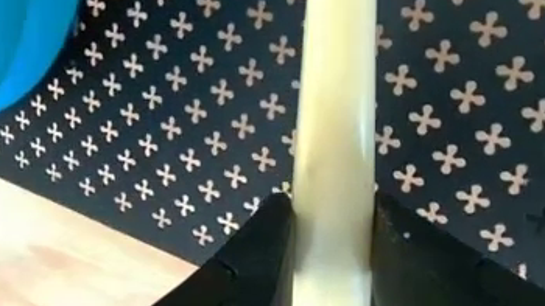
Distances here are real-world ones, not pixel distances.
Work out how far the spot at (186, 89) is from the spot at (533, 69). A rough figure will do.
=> 4 inches
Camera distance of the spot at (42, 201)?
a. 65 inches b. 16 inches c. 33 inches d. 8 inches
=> b
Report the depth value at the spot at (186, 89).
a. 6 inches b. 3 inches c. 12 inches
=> a
